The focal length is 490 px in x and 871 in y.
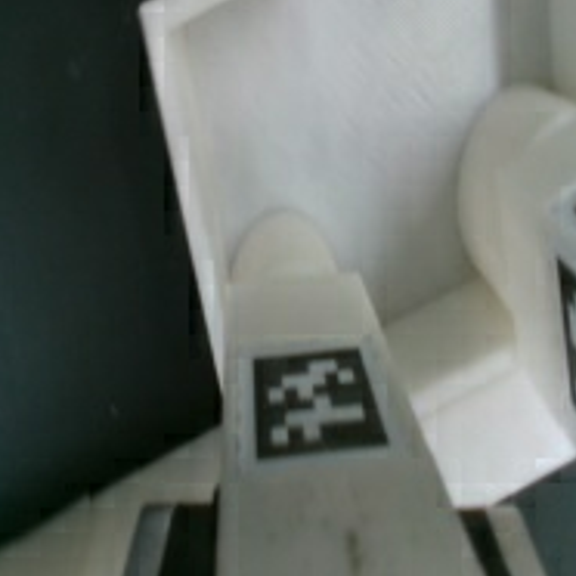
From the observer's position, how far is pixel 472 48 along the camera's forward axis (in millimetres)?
133

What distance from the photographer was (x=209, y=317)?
115 millimetres

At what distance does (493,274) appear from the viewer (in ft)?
0.415

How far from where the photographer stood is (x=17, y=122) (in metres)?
0.128

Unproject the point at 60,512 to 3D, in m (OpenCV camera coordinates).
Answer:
(-0.070, 0.039, 0.153)

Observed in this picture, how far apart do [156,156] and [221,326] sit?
3.7cm

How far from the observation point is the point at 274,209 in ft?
0.452

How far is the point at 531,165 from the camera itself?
0.110 metres

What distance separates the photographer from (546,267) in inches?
3.94

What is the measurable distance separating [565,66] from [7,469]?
0.561ft

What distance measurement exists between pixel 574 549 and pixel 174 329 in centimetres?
14.4

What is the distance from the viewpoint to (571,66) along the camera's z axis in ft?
0.416

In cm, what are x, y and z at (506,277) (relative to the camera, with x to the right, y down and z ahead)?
(5.3, -0.1, 11.9)

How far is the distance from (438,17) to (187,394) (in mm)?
94

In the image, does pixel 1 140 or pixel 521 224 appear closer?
pixel 521 224

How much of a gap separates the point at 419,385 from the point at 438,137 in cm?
4.1

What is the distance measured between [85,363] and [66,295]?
0.041 ft

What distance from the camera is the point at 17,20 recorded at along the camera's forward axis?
0.405 ft

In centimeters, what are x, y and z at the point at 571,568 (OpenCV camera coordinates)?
(10.1, 5.6, 17.4)

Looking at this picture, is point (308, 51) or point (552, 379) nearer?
point (552, 379)

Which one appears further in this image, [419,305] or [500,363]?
[419,305]
